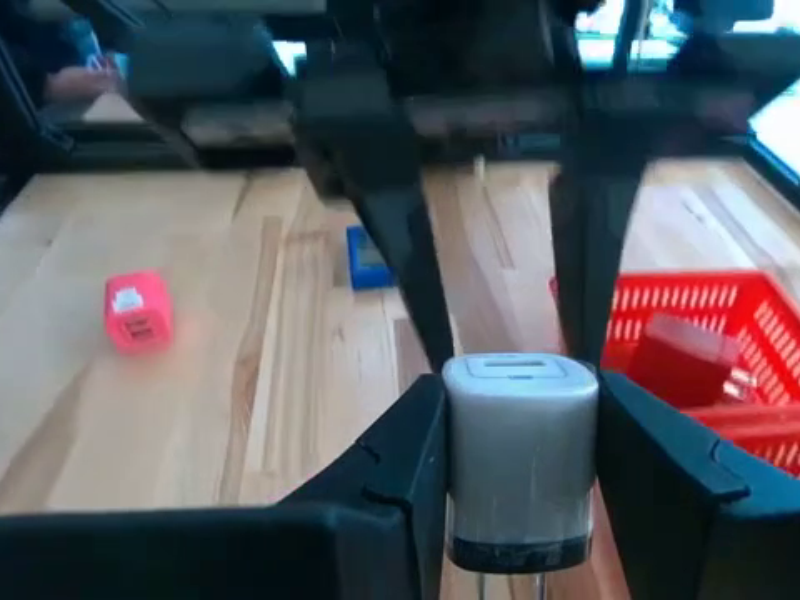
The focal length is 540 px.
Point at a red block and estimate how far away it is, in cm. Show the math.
Location: (684, 360)
Edges: (637, 348), (726, 381)
Size in pixels = √((726 - 637)² + (381 - 348)²) = 95 px
Physical size ≈ 5.5 cm
Depth = focal length · physical size / size in pixels = 540 · 5.5 / 95 = 31.3 cm
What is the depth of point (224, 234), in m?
0.453
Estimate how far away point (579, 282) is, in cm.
15.7
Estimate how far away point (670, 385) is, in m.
0.342
